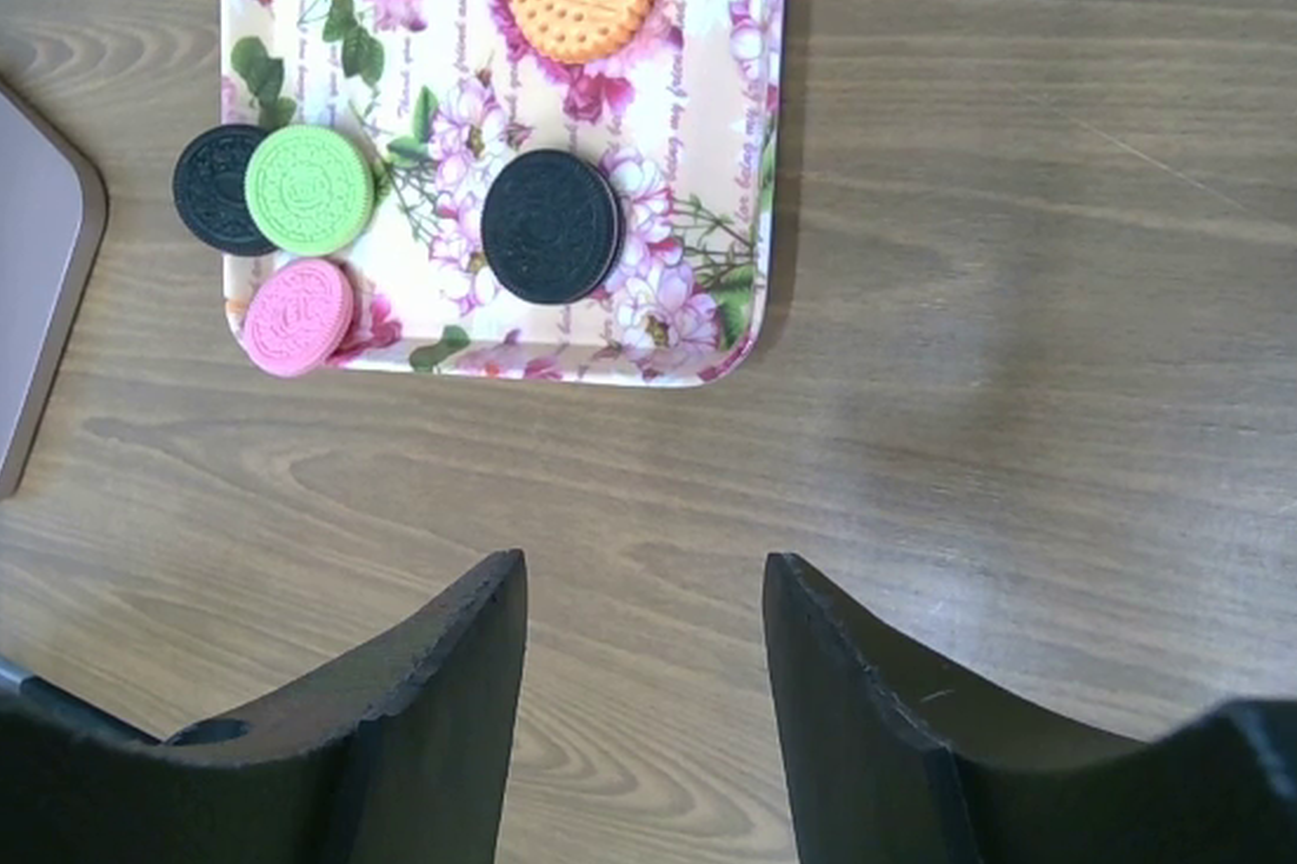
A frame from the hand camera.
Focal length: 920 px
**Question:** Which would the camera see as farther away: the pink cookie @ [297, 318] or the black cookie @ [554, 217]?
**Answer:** the pink cookie

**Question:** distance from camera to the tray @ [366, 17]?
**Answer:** 31.6 centimetres

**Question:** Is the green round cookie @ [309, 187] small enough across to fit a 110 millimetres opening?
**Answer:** yes

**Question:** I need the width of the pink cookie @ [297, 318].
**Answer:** 4.4 centimetres

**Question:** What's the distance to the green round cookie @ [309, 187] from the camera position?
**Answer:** 31.5 centimetres

